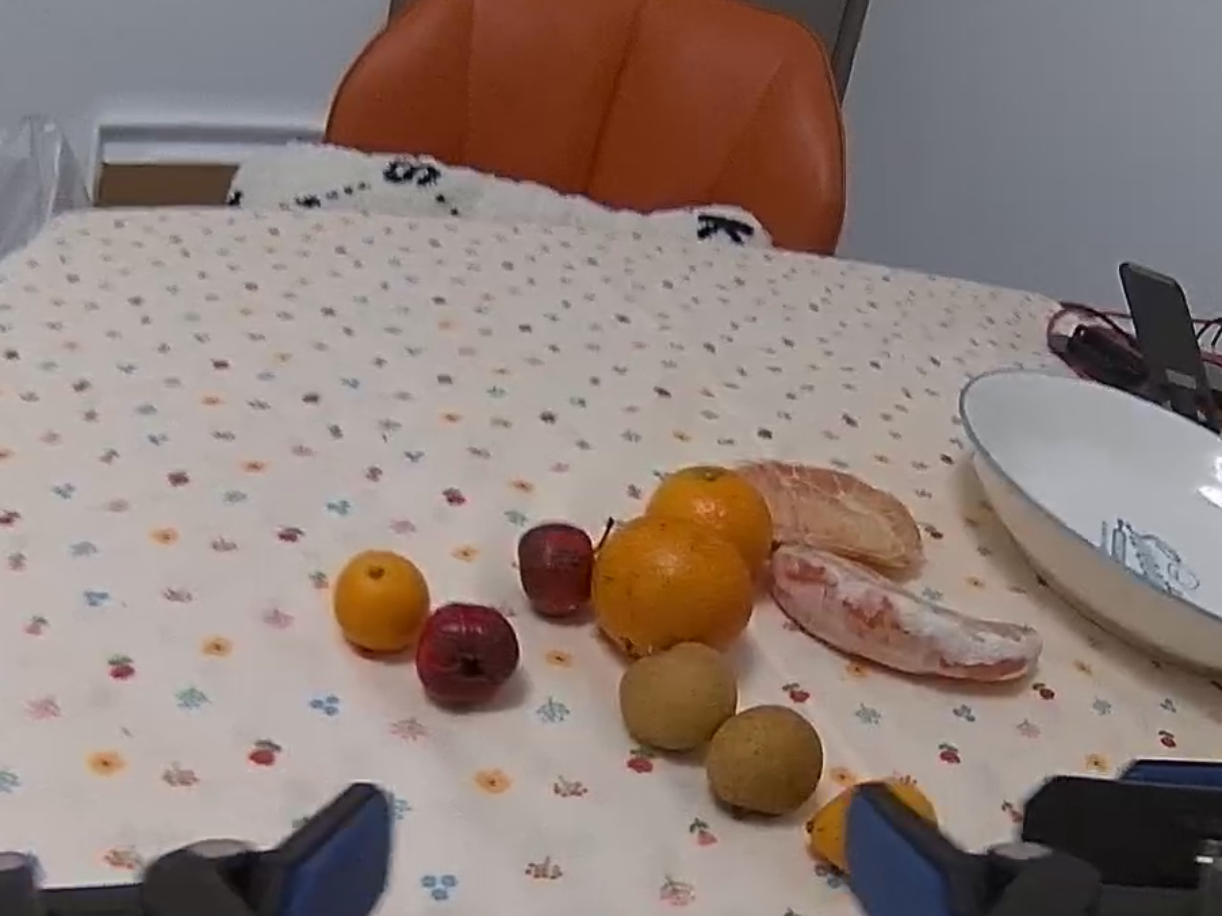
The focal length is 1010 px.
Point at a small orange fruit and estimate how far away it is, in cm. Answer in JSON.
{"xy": [380, 596], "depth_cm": 24.3}
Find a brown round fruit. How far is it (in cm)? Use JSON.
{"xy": [674, 700], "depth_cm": 23.4}
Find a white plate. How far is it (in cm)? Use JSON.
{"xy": [1141, 510], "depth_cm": 41.7}
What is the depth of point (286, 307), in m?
0.42
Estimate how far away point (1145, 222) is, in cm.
117.1
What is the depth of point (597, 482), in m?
0.35
